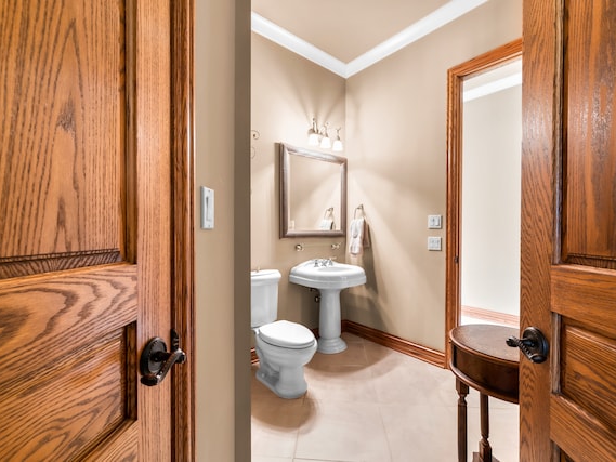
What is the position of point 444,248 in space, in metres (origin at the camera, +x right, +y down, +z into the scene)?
(1.05, 0.13, 2.21)

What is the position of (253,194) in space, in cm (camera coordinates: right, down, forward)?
(-43, -30, 234)

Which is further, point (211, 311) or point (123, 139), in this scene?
point (211, 311)

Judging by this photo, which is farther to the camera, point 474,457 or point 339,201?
point 339,201

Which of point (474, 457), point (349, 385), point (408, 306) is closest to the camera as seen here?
point (474, 457)

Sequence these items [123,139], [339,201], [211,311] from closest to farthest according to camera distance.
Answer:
[123,139] → [211,311] → [339,201]

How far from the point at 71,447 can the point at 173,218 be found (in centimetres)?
40

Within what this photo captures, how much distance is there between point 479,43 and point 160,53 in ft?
7.44

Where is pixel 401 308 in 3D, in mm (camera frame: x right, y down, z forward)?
(821, 685, 2528)

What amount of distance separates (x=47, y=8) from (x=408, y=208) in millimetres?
2419

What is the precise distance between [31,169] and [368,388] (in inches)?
83.0

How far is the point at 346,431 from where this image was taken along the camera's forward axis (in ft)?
5.14

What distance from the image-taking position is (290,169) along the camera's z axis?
2562 millimetres

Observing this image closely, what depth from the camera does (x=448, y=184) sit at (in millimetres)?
2157

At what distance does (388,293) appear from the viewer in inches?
104

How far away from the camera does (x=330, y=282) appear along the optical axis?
2.34 m

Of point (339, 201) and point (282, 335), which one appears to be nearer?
point (282, 335)

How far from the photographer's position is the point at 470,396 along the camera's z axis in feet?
6.24

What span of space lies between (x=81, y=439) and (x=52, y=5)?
57cm

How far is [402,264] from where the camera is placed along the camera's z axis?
2522 millimetres

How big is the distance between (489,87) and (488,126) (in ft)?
1.40

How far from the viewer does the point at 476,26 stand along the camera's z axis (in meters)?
2.00

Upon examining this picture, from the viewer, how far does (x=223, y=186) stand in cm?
89
